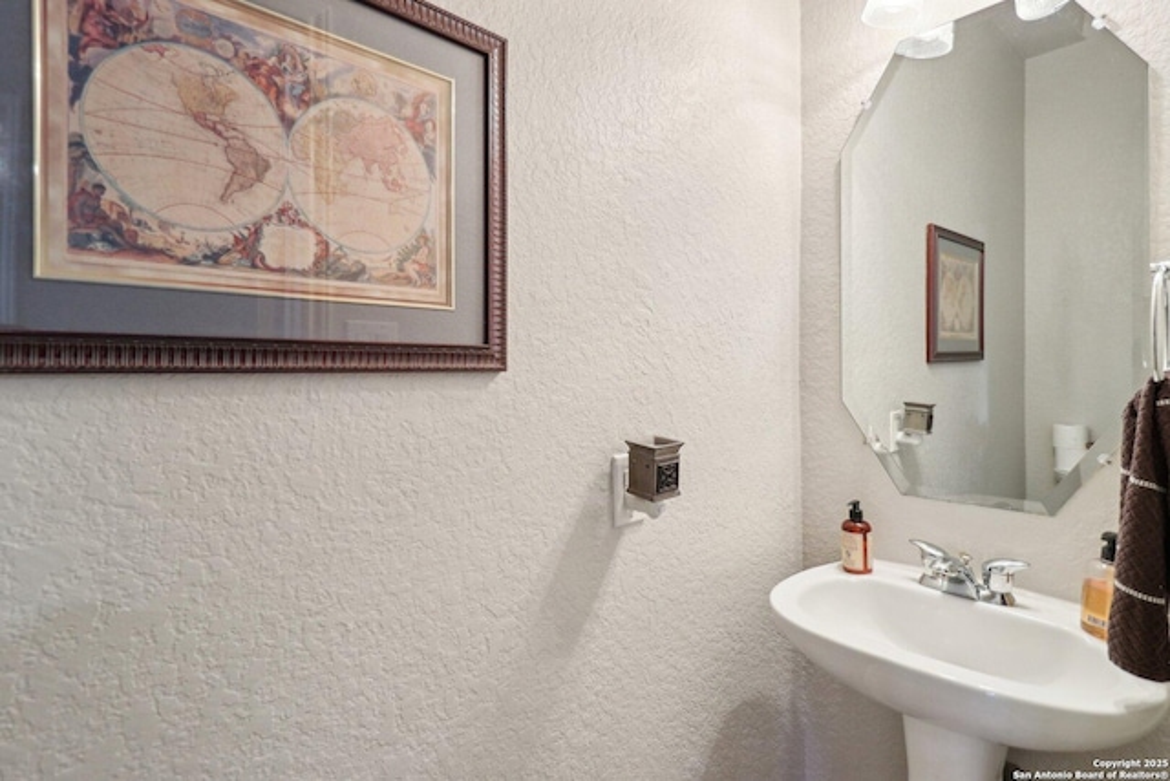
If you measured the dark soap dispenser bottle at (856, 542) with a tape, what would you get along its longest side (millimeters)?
153 mm
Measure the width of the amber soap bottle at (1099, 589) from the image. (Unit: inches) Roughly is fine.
2 in
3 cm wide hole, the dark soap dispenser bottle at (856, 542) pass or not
nope
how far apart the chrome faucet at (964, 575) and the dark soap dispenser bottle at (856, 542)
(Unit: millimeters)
202 mm
